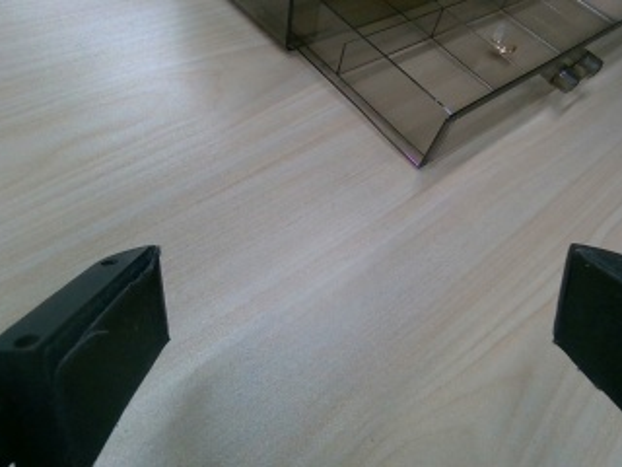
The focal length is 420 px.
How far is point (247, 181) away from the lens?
17.0 cm

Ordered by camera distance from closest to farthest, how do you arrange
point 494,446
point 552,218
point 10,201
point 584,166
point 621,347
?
point 621,347, point 494,446, point 10,201, point 552,218, point 584,166

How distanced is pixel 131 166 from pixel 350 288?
0.319 feet

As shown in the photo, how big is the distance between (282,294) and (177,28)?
0.503ft

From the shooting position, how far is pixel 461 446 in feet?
0.420

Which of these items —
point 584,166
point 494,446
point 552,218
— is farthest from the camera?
point 584,166

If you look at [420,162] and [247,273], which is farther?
[420,162]

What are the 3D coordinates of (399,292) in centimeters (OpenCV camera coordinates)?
(3.2, 2.2, 15.3)

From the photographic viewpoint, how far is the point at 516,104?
222 millimetres

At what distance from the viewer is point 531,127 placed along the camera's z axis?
214 mm

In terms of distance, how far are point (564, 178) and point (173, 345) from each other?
186 millimetres

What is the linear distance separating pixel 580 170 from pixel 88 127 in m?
0.224

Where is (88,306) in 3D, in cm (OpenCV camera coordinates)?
(-3.4, 1.1, 6.5)

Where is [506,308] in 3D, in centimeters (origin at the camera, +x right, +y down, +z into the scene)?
(7.3, 2.8, 15.6)

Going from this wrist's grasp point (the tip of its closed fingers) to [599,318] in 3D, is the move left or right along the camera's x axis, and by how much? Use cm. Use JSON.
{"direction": "right", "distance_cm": 4.5}

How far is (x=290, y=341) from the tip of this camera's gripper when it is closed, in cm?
4.2

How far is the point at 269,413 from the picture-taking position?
0.126 metres

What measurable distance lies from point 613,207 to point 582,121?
58 millimetres

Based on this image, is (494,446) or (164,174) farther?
(164,174)

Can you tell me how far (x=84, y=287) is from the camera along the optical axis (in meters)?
0.069

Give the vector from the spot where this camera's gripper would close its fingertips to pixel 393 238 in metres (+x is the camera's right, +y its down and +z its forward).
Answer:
(0.021, -0.006, 0.052)

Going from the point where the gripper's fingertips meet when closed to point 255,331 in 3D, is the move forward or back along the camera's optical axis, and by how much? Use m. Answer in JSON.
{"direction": "forward", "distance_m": 0.025}

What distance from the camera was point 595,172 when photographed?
0.203 metres

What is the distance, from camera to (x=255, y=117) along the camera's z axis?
7.44 inches

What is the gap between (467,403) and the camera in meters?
0.135

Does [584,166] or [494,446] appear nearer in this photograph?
[494,446]

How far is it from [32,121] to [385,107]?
0.487ft
